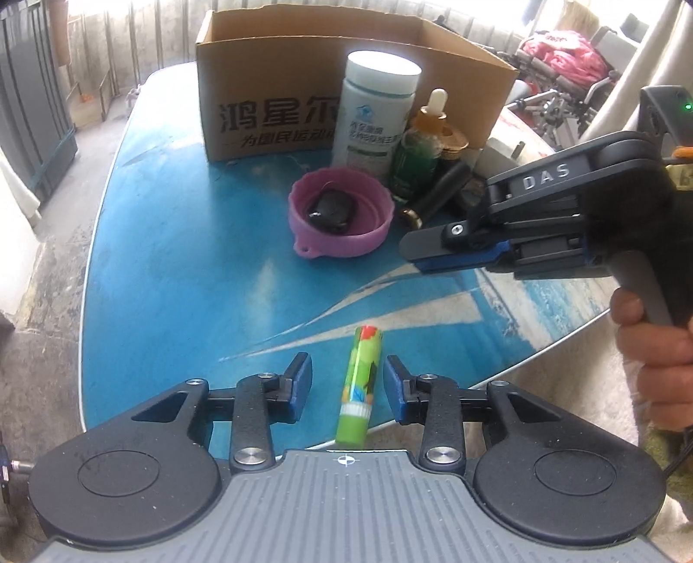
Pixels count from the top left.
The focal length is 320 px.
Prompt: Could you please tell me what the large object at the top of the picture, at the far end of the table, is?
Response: It is an open brown cardboard box with Chinese characters printed on its side.

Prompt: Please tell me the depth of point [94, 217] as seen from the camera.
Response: Roughly 0.733 m

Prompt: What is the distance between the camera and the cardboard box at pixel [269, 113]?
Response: Roughly 0.224 m

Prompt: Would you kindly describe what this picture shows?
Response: A gripper's jaws are on either side of a small green tube by the edge of a blue table that also holds a pink bowl, some bottles and a cardboard box, while a hand holds another black gripper device on the right.

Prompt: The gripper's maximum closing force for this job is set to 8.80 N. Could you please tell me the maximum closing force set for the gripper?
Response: 8.80 N

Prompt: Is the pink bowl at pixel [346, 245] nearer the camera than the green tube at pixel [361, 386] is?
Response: Nope

